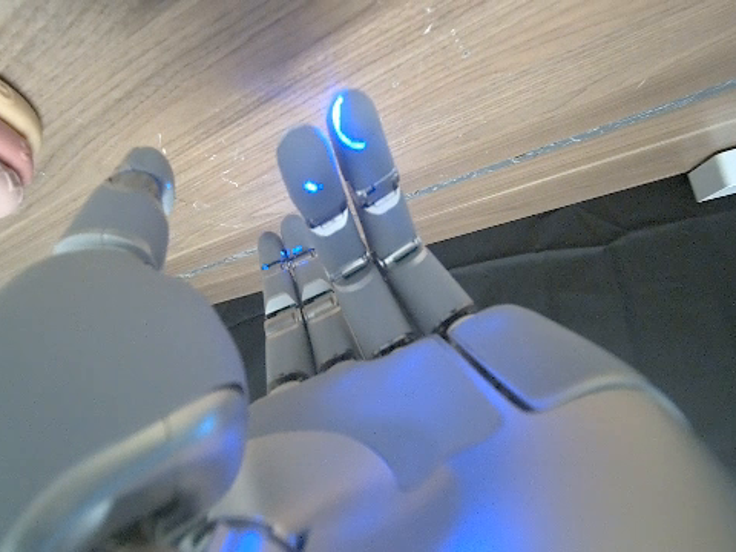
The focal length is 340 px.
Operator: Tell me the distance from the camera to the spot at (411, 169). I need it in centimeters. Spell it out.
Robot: thirty-six centimetres
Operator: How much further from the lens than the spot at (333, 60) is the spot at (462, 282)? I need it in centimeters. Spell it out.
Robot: forty-four centimetres
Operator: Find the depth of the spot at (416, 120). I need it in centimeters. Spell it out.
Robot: twenty-eight centimetres
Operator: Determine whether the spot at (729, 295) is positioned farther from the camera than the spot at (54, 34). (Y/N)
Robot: Y
